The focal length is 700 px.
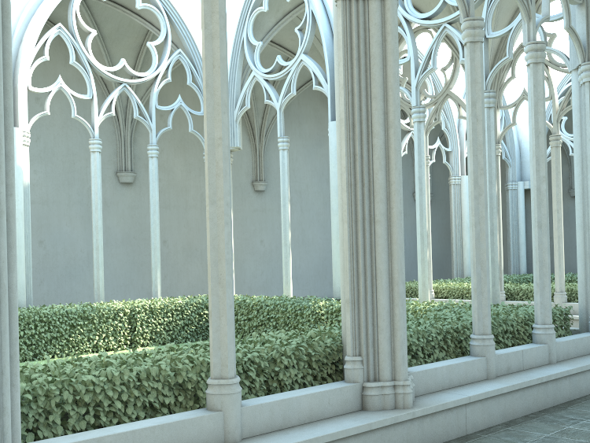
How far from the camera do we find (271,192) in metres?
22.1

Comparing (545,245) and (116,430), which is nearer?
(116,430)

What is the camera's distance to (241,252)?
69.3 feet

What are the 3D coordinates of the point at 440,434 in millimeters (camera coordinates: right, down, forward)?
(1260, 1850, 5986)

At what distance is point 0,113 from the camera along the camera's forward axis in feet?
12.6

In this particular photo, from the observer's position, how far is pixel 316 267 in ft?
76.2

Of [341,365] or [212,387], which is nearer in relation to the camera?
[212,387]

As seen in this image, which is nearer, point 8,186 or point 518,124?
point 8,186

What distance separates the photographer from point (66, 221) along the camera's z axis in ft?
57.1

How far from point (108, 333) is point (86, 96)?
460cm

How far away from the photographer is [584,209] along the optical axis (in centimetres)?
931

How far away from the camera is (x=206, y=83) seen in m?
4.98

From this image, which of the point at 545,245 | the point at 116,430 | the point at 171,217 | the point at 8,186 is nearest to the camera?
the point at 8,186

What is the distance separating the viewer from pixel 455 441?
237 inches

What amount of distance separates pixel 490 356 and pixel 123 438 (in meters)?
4.14

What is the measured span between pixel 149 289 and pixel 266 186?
17.2 feet

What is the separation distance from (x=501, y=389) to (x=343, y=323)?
1.74 metres

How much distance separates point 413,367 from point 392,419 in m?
1.06

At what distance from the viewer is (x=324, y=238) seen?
23550 mm

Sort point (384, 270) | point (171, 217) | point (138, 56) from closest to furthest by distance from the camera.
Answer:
1. point (384, 270)
2. point (138, 56)
3. point (171, 217)

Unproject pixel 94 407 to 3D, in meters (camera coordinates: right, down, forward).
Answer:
(-1.40, 1.30, 4.79)

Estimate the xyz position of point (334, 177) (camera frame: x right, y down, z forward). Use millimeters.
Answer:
(704, -778, 12433)

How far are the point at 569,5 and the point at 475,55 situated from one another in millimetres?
2493
